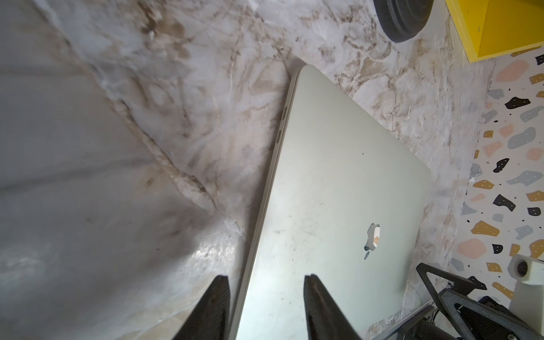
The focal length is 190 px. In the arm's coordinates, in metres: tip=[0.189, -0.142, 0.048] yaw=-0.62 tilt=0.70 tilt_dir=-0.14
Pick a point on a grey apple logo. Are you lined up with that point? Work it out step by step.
Grey apple logo: at (373, 233)
Where the gripper would land if lowered straight down: (233, 250)
Offset right in the image: about 0.161 m
Offset up in the image: about -0.028 m, ignoring height (the point only appears above the landing spot because of the viewpoint)
Image right, in the arm's axes = (cos(yaw), sin(yaw)) = (cos(-0.62), sin(-0.62)) = (0.814, -0.581)
Image up, in the arm's axes = (-sin(yaw), cos(yaw)) = (0.581, 0.814)
Move = offset right * image right + offset up * image up = 0.161 * (0.814, -0.581) + (-0.028) * (0.581, 0.814) = (0.115, -0.116) m
Target = tip + move = (0.189, -0.142) + (0.115, -0.116) = (0.304, -0.258) m
Length of the move = sqrt(0.115^2 + (-0.116)^2) = 0.163 m
Lined up (within 0.02 m)? 0.163 >= 0.02, so no
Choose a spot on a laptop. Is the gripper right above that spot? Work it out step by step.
Laptop: at (346, 187)
Where the gripper would land if lowered straight down: (233, 250)
Offset right in the image: about 0.108 m
Offset up in the image: about 0.028 m
Image right, in the arm's axes = (cos(yaw), sin(yaw)) = (cos(-0.62), sin(-0.62)) = (0.814, -0.581)
Image up, in the arm's axes = (-sin(yaw), cos(yaw)) = (0.581, 0.814)
Move = offset right * image right + offset up * image up = 0.108 * (0.814, -0.581) + 0.028 * (0.581, 0.814) = (0.104, -0.040) m
Target = tip + move = (0.189, -0.142) + (0.104, -0.040) = (0.293, -0.182) m
Length of the move = sqrt(0.104^2 + (-0.040)^2) = 0.111 m
Lined up (within 0.02 m)? 0.111 >= 0.02, so no
